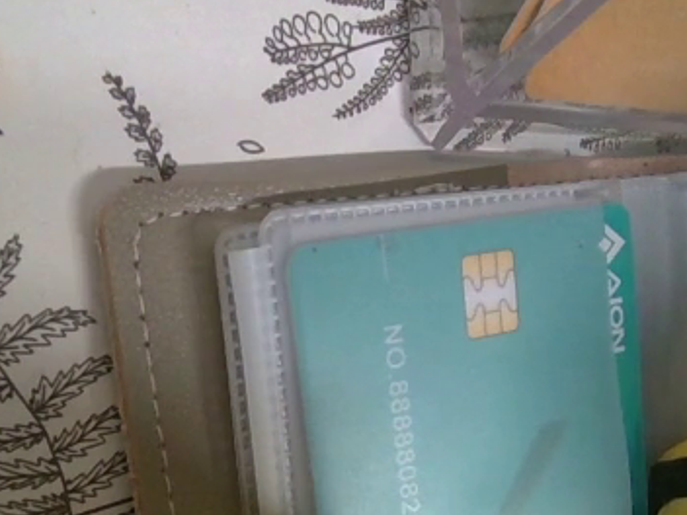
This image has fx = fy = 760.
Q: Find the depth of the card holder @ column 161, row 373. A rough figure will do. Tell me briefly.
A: 86 mm, roughly.
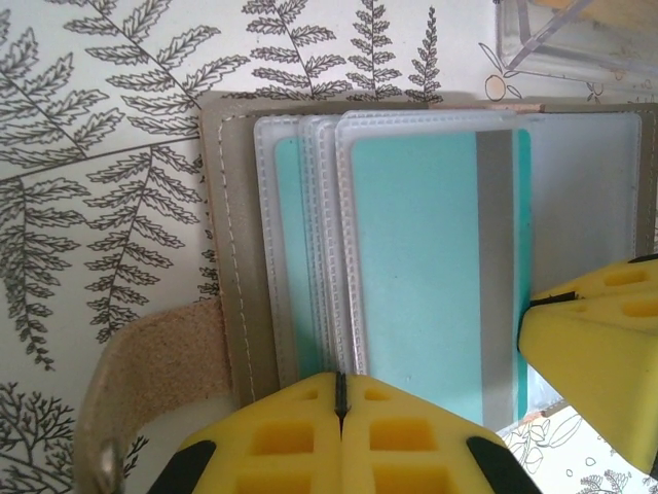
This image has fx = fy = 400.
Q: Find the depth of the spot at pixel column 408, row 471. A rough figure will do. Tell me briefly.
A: 57 mm, roughly.
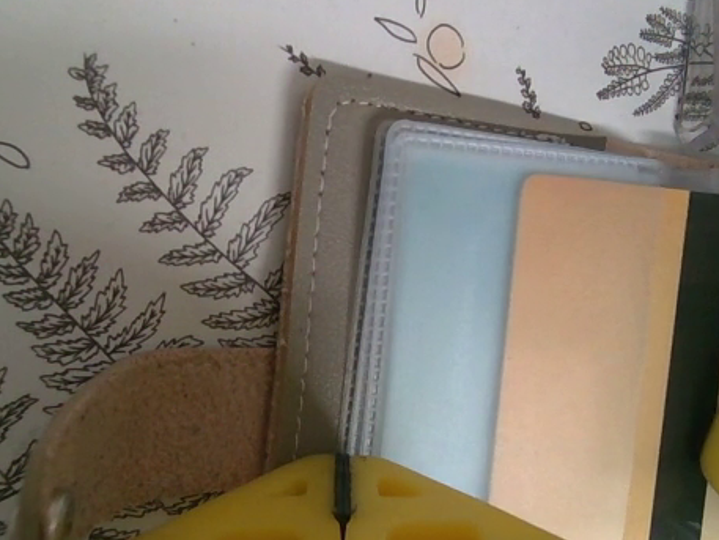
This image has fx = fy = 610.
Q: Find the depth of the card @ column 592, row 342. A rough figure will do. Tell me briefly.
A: 108 mm, roughly.
